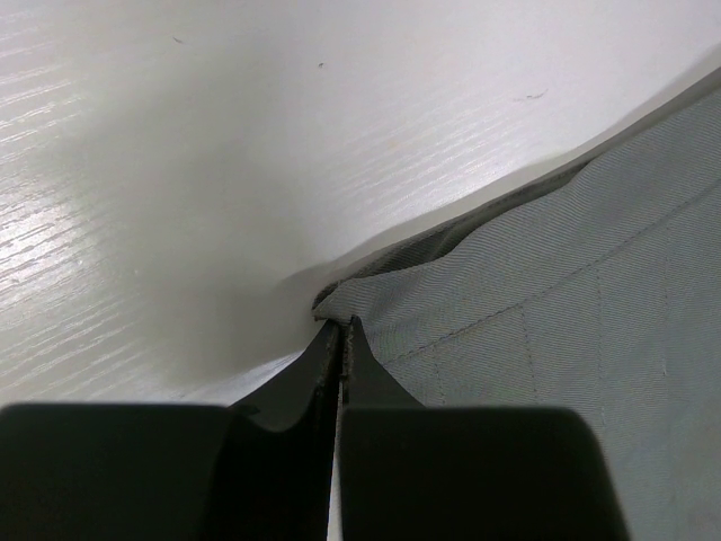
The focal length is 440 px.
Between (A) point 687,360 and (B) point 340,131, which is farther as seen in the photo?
(A) point 687,360

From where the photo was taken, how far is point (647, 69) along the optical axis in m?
0.169

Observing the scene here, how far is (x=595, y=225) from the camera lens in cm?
17.5

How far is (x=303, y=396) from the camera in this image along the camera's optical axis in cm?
8.3

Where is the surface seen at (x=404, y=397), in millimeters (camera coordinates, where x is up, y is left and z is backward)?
(-23, -8, -83)

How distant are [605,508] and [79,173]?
0.125 m

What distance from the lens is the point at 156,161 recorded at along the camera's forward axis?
0.115 m

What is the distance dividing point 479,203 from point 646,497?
206mm

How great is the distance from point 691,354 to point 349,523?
0.260 metres

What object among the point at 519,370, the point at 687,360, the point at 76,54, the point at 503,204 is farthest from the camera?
the point at 687,360

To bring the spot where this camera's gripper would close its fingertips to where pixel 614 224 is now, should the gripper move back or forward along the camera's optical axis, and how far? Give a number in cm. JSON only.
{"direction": "forward", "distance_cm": 3.0}

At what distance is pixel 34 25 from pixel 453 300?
0.139 m

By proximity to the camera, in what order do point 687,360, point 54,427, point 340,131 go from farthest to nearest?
1. point 687,360
2. point 340,131
3. point 54,427

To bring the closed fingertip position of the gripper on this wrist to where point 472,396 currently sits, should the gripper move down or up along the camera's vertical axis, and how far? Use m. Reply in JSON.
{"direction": "down", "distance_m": 0.032}

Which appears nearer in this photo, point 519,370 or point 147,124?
point 147,124

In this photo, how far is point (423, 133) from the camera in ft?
0.465

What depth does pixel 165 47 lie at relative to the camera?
10.9 cm

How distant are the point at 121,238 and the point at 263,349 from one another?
0.176ft

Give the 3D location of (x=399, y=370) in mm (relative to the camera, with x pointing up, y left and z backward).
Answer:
(-34, -14, -160)

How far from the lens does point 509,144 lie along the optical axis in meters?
0.155

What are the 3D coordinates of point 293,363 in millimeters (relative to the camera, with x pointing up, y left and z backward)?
(-20, 15, -102)

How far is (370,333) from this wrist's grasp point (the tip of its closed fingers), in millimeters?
10

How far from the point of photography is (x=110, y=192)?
11.4 cm

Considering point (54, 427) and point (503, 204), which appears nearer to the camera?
point (54, 427)

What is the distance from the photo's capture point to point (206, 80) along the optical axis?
0.114 m

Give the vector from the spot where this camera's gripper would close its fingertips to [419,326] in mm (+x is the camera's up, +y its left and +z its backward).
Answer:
(-2, -27, -9)
